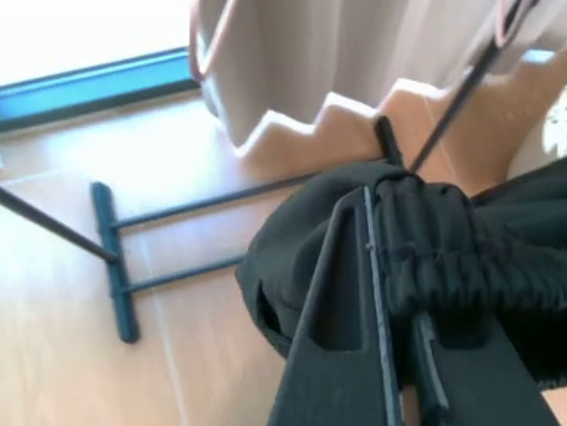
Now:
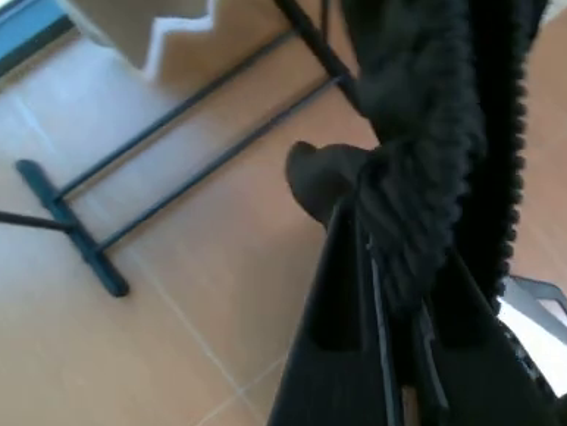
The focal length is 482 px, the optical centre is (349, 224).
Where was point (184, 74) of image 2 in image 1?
[271, 162]
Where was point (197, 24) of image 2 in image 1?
[301, 127]
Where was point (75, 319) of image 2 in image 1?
[75, 347]
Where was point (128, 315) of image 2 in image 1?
[128, 364]
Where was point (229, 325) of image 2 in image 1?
[218, 411]
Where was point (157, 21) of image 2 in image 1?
[269, 113]
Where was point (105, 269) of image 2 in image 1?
[125, 311]
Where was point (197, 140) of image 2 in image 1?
[260, 223]
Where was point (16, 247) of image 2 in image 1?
[55, 258]
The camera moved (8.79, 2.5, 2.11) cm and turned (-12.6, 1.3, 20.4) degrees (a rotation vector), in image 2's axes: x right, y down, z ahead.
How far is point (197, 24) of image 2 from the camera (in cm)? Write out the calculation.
Match in image 1: (301, 127)
Lens distortion: small
Without the rotation = (301, 127) rotated by (12.6, -1.3, -20.4) degrees = (234, 39)
Parallax in x = 234 − 197 = 37 px
Pixels from centre = 234 − 349 = -115 px
Depth = (focal length × move right − pixels from centre × move ahead) / parallax = (482 × 8.79 − (-115) × 2.11) / 37 = (4236.78 − (-242.65)) / 37 = 4479.43 / 37 = 121.1 cm
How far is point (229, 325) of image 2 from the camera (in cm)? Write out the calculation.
Match in image 1: (218, 411)
Lens distortion: small
Without the rotation = (218, 411) rotated by (12.6, -1.3, -20.4) degrees = (267, 332)
Parallax in x = 267 − 229 = 38 px
Pixels from centre = 267 − 349 = -82 px
Depth = (focal length × move right − pixels from centre × move ahead) / parallax = (482 × 8.79 − (-82) × 2.11) / 38 = (4236.78 − (-173.02)) / 38 = 4409.8 / 38 = 116.0 cm
